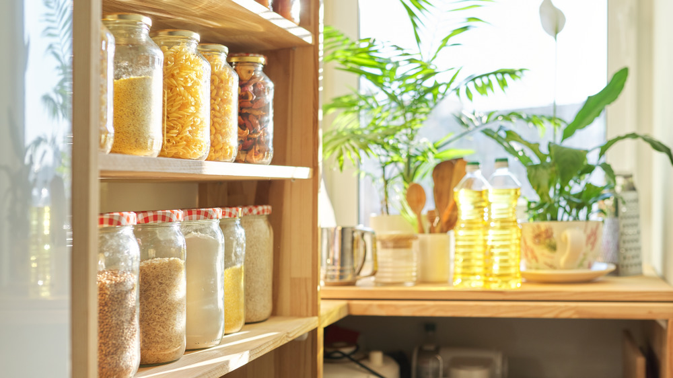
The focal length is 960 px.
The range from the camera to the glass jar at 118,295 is 44.3 inches.
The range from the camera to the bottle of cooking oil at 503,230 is 67.9 inches.
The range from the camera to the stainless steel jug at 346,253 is 68.9 inches.
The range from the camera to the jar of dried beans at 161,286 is 47.8 inches.
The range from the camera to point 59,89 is 38.2 inches.
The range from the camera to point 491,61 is 84.3 inches.
